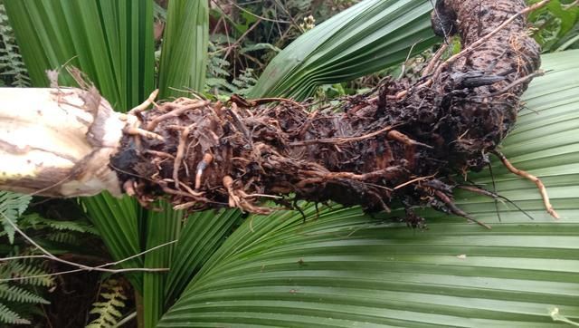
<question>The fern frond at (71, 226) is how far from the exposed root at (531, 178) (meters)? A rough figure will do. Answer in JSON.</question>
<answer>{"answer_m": 0.66}</answer>
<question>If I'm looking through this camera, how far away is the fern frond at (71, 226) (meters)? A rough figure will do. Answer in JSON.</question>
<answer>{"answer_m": 1.12}</answer>
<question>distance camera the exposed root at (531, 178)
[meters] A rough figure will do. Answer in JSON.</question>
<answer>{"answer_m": 0.84}</answer>
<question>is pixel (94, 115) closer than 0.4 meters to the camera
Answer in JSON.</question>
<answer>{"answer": false}</answer>
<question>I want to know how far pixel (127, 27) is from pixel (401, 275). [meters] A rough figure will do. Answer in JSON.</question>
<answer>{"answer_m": 0.52}</answer>
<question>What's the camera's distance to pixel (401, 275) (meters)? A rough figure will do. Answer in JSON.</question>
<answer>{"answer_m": 0.82}</answer>
